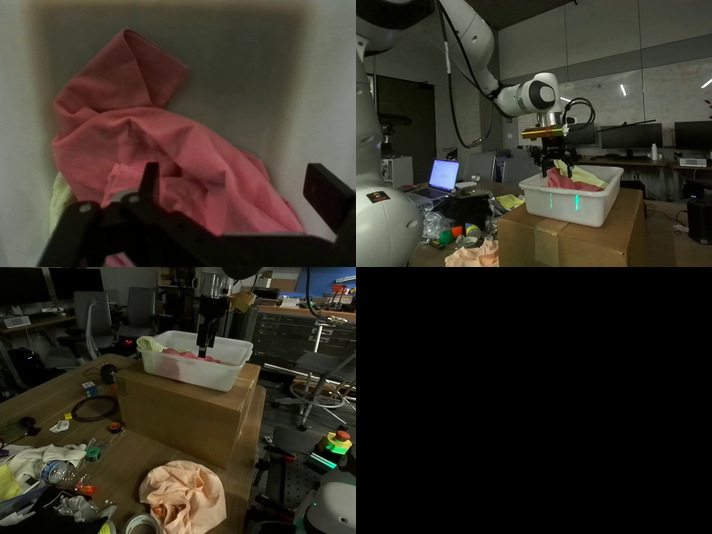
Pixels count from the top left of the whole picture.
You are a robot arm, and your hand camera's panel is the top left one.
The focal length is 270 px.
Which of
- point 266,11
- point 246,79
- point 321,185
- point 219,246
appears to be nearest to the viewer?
point 219,246

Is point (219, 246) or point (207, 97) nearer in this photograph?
point (219, 246)

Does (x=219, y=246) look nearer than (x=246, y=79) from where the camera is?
Yes

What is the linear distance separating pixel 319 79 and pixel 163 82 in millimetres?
121

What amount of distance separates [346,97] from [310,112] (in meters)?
0.054

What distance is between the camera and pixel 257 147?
0.252 meters

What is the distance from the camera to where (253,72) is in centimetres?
22.7

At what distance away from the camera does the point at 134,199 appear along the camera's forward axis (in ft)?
0.375

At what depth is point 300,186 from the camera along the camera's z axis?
24.6 centimetres

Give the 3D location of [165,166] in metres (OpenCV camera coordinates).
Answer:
(-0.012, 0.030, 0.247)

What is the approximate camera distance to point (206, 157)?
20.9 centimetres

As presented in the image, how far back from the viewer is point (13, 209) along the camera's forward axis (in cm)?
22.4

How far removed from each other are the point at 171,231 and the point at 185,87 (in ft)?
0.541

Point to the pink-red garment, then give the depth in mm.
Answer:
(180, 141), 221 mm

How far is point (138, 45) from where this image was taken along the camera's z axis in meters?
0.222

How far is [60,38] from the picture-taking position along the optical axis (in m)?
0.227

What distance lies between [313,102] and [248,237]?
0.520 feet

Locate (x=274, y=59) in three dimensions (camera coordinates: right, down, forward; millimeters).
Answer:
(79, -60, 222)
